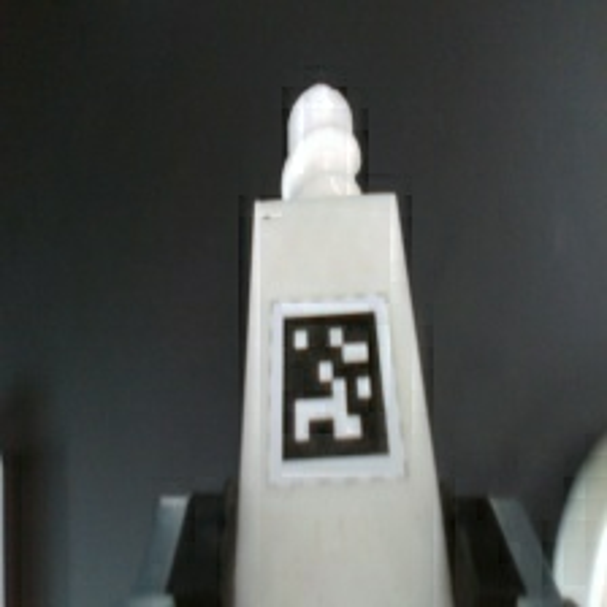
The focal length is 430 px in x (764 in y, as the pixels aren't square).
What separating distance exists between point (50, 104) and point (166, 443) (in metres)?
0.125

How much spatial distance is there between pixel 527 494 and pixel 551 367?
0.032 metres

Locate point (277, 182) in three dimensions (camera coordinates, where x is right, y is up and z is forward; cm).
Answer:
(-1.5, 3.2, 20.9)

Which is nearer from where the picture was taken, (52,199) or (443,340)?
(443,340)

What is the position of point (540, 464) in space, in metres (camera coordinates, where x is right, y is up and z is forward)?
(0.097, -0.039, 0.179)

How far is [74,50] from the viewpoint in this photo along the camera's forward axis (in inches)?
9.22

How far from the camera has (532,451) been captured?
0.590 feet

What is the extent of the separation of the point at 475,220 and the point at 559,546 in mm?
83

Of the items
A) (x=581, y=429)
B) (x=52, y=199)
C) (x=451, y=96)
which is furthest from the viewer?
(x=52, y=199)

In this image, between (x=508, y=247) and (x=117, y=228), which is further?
(x=117, y=228)

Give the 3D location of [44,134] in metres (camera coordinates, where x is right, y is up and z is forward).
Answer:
(-0.141, 0.050, 0.231)

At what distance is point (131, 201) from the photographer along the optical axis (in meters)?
0.219

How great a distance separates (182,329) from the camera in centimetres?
20.8

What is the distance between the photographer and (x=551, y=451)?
0.179 metres

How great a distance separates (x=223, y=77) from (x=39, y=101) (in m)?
0.104

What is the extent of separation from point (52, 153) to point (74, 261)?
3.8cm

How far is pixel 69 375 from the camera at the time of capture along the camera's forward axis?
0.213 meters

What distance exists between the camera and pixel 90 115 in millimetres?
228

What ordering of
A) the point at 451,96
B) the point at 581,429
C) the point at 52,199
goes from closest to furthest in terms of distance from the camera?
the point at 581,429
the point at 451,96
the point at 52,199

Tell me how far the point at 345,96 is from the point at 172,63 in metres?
0.092

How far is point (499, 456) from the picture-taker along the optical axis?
182 mm

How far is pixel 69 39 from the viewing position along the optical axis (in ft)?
0.773

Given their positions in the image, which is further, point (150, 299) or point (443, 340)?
point (150, 299)
